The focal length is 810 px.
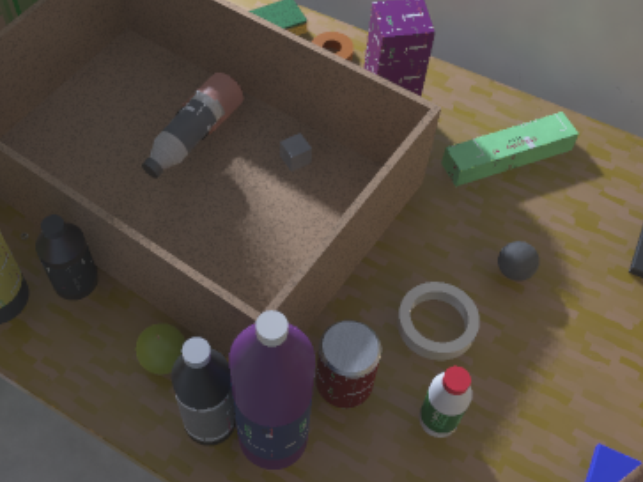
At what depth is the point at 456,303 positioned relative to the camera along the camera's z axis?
1.126 m

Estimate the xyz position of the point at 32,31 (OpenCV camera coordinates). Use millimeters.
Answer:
(-440, -321, 1195)

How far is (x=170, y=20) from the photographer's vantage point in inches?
51.25

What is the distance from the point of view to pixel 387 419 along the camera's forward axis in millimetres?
1045

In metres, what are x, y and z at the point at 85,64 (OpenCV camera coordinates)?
(-0.401, -0.301, 1.346)

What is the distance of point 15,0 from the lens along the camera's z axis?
1.312 m

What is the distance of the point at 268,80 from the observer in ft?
4.155

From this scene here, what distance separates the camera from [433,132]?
1134 mm

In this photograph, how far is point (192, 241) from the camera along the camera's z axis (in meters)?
1.167

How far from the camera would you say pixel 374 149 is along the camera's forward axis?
1.237 m

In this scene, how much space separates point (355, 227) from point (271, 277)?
166mm

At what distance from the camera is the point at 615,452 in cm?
102.4

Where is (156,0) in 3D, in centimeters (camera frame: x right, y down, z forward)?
(-26.6, -38.8, 128.5)
